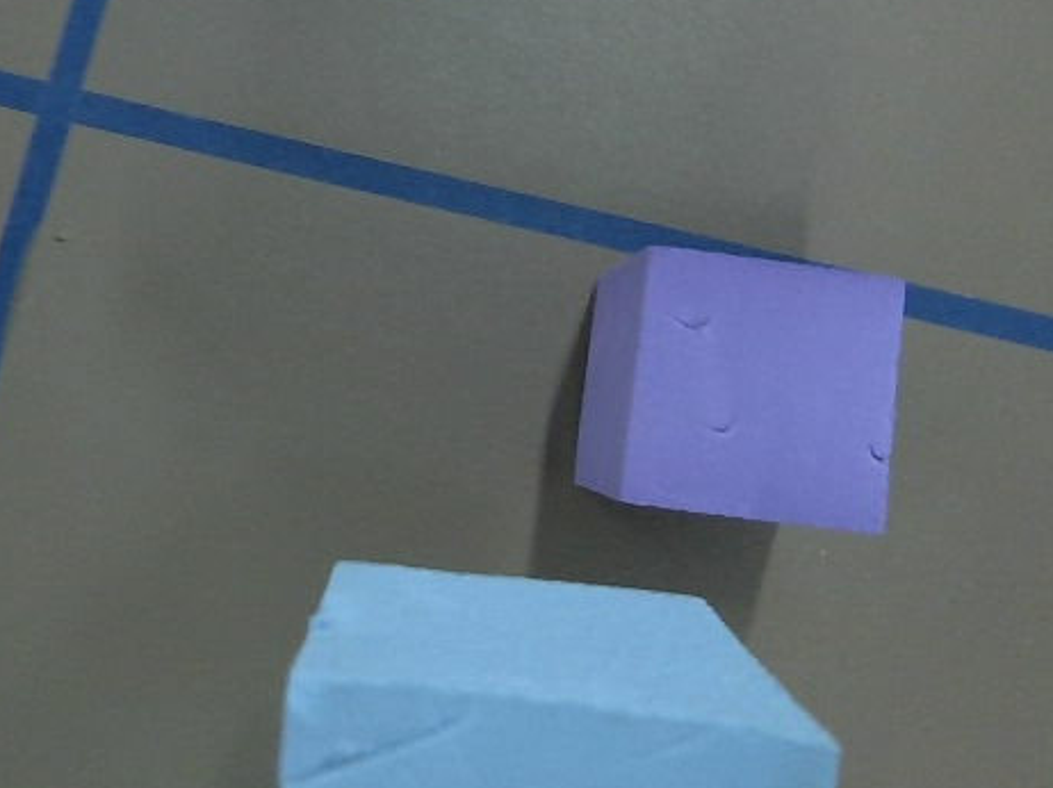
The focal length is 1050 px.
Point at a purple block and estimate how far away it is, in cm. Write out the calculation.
Pixel: (741, 374)
Edges: (589, 368), (894, 406)
Span in the image = √((894 − 589)² + (406 − 368)²) = 307 px
Actual span ≈ 7.2 cm
Depth = focal length × actual span / span in the image = 1050 × 7.2 / 307 = 24.6 cm
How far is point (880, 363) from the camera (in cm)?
23.6
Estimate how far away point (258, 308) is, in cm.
29.0
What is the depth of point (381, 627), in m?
0.147
